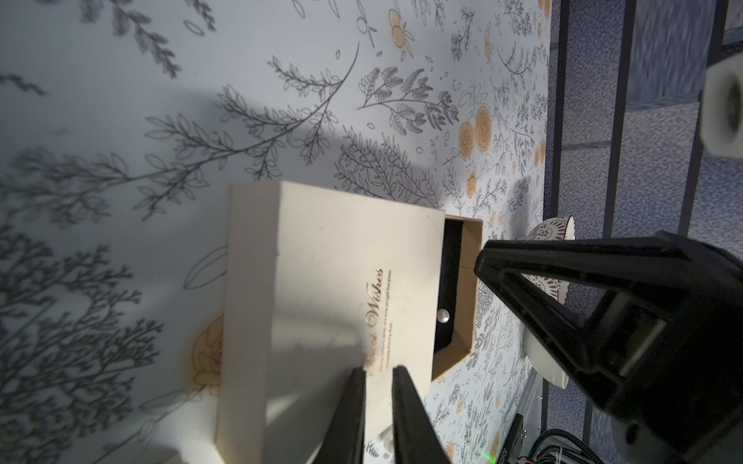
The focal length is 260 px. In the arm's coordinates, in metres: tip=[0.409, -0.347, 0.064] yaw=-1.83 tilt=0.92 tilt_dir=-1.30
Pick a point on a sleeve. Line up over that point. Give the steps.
Sleeve: at (321, 305)
Spot straight below the gripper: (309, 342)
Error right in the image ≈ -0.021 m, after correcting for the viewing angle (in raw pixels, the point is right of the landing spot)
Error up in the image ≈ 0.030 m
Image right, in the arm's axes = (cos(yaw), sin(yaw)) = (cos(-1.83), sin(-1.83)) = (-0.256, -0.967)
Image up, in the arm's axes = (-sin(yaw), cos(yaw)) = (0.967, -0.256)
Move = error right × image right + error up × image up = -0.021 × (-0.256, -0.967) + 0.030 × (0.967, -0.256) = (0.034, 0.013) m
Target = tip + move = (0.409, -0.347) + (0.034, 0.013) = (0.443, -0.334) m
Length of the move = √(0.034² + 0.013²) = 0.036 m
Lined up before moving (within 0.02 m)? 0.036 ≥ 0.02, so no
